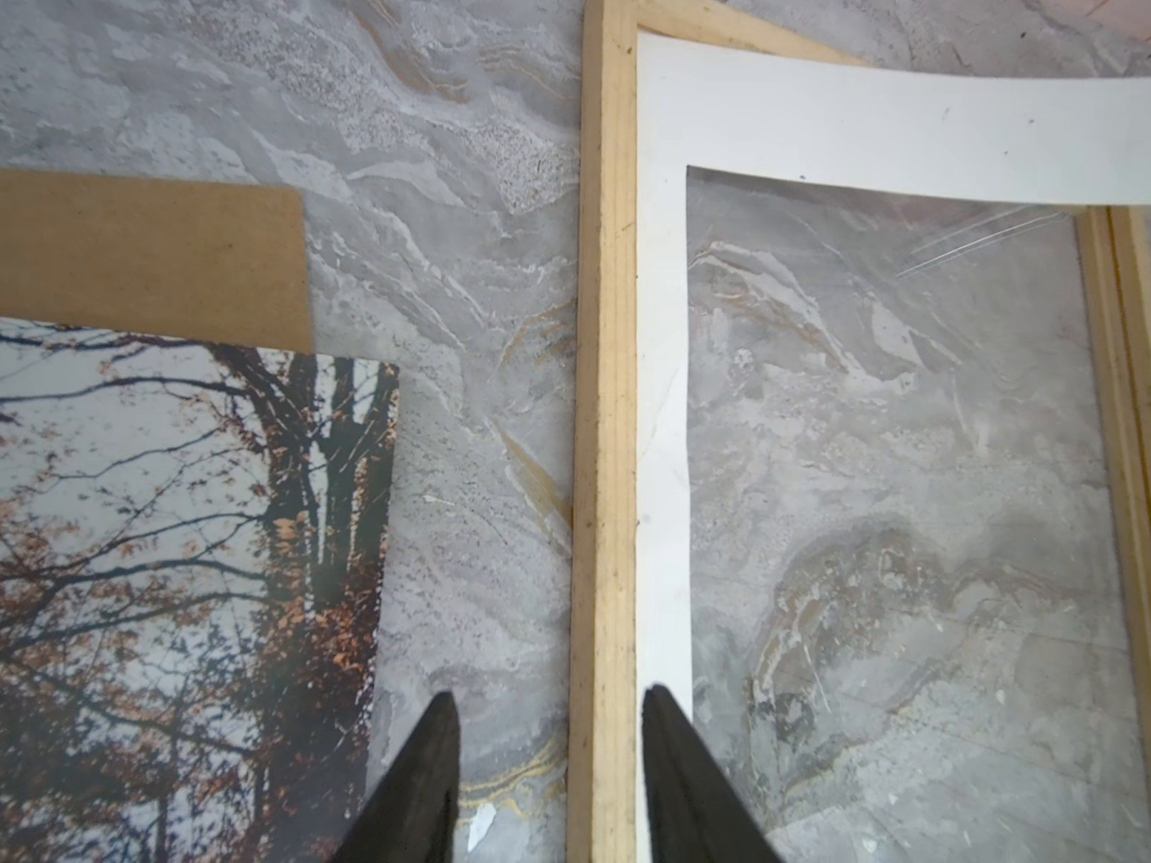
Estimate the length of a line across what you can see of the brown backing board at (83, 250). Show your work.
Actual size ≈ 4.0 cm
Edges: (78, 325), (89, 174)
Size in pixels = √((89 - 78)² + (325 - 174)²) = 151 px
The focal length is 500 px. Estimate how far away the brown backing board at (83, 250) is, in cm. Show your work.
Distance = focal length · actual size / size in pixels = 500 · 4.0 / 151 = 13.2 cm
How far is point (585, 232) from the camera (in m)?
0.184
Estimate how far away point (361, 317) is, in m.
0.160
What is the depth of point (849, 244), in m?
0.233
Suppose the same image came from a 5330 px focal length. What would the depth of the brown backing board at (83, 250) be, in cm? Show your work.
Distance = focal length · actual size / size in pixels = 5330 · 4.0 / 151 = 141.2 cm
